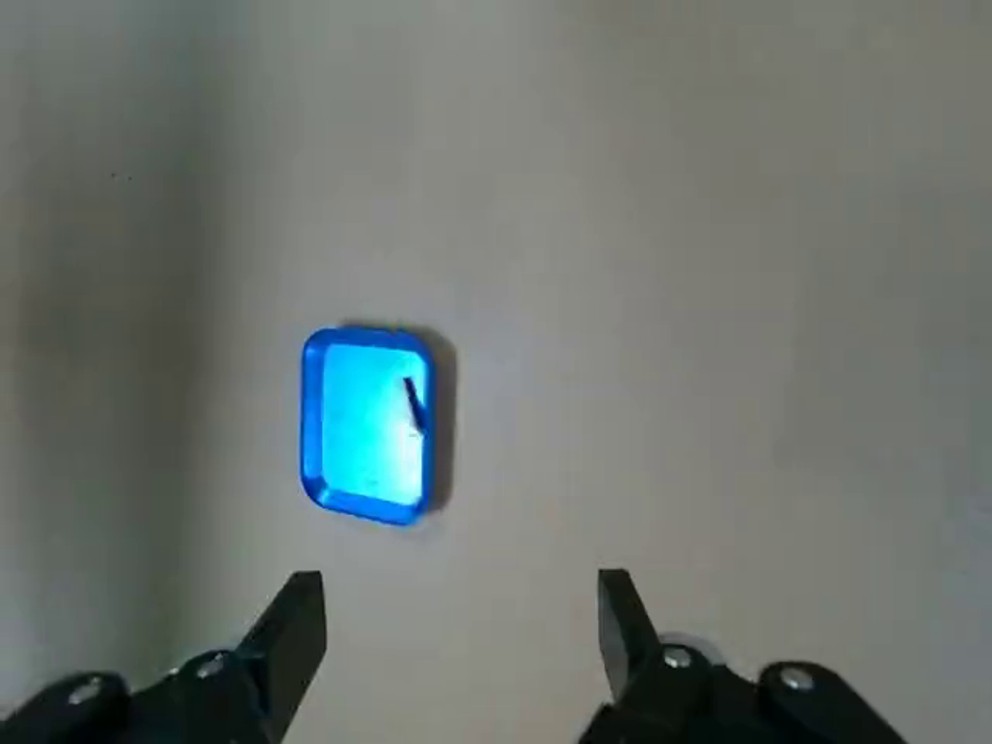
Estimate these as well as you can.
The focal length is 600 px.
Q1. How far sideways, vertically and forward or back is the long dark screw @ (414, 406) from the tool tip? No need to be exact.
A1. Looks like 38 mm left, 16 mm up and 179 mm forward.

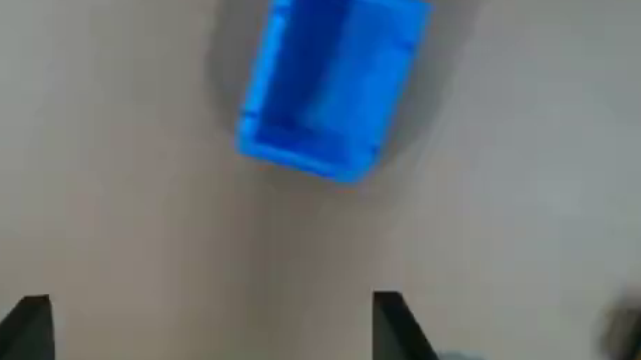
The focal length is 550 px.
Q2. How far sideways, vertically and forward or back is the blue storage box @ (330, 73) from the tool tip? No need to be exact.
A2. Looks like 84 mm right, 44 mm up and 355 mm forward.

